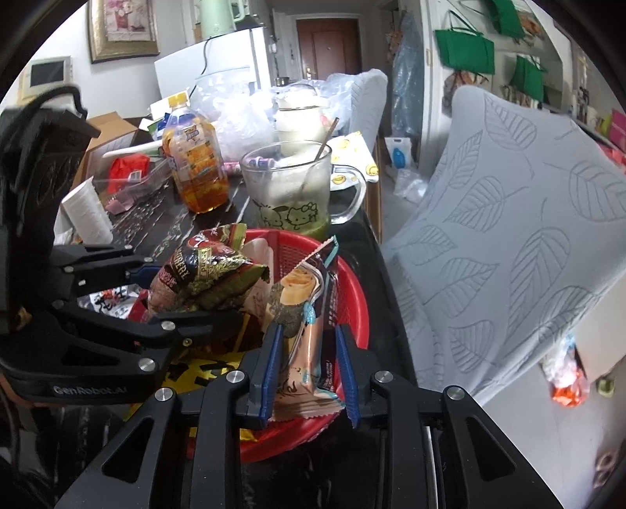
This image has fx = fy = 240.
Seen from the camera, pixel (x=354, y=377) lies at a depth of 7.9 cm.
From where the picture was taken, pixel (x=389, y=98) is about 159.2 cm away.
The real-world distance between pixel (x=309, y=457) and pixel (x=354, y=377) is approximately 9.9 cm.
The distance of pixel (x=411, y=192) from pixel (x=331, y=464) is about 172.5 cm.
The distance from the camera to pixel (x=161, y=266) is 14.1 cm.
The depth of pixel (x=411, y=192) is 154.2 cm.
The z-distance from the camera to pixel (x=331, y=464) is 11.9 cm.
